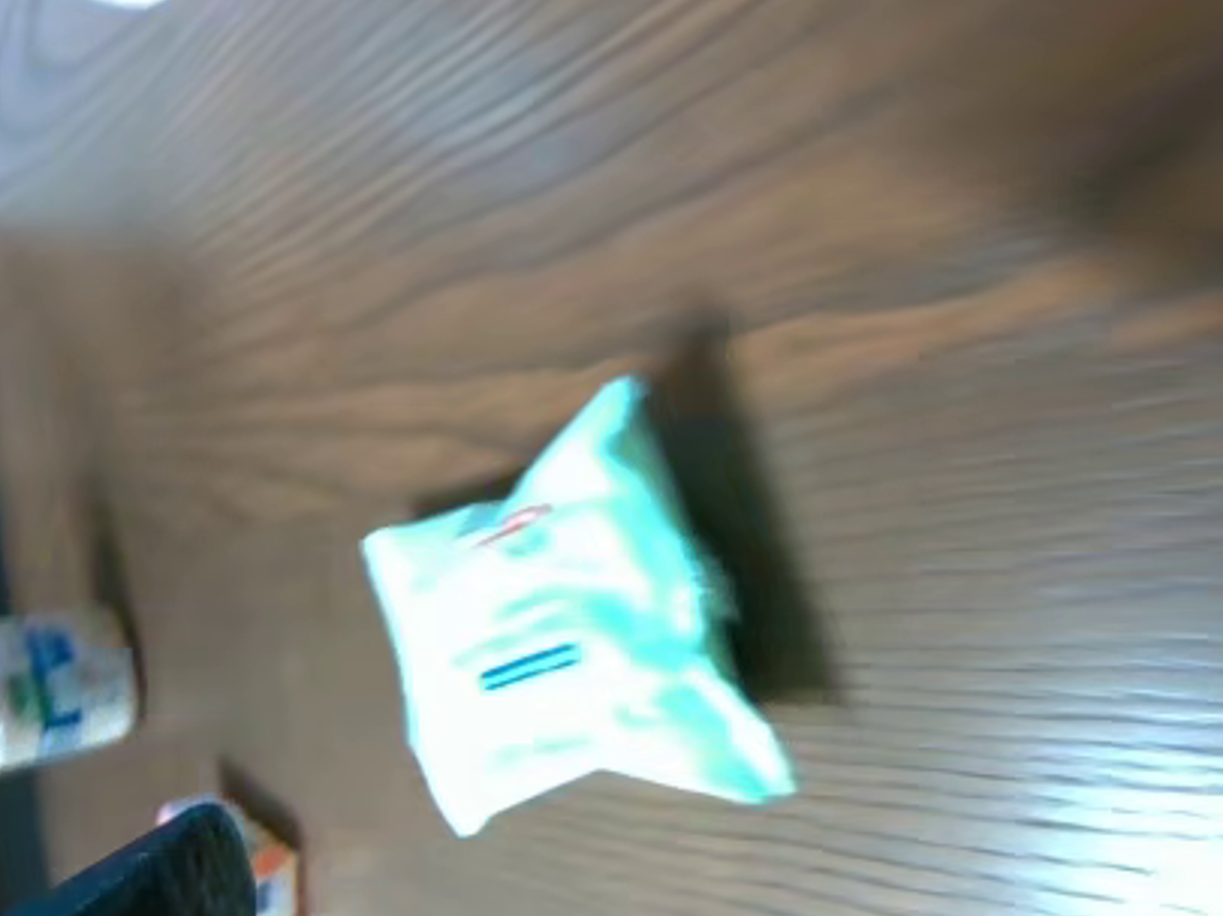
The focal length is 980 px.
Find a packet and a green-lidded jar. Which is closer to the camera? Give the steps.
Packet: at (555, 601), depth ≈ 19.8 cm
Green-lidded jar: at (13, 685), depth ≈ 42.0 cm
Comparison: 19.8 < 42.0
Closer: packet
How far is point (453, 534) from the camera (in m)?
0.227
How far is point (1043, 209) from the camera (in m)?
0.152
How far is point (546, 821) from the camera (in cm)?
25.7
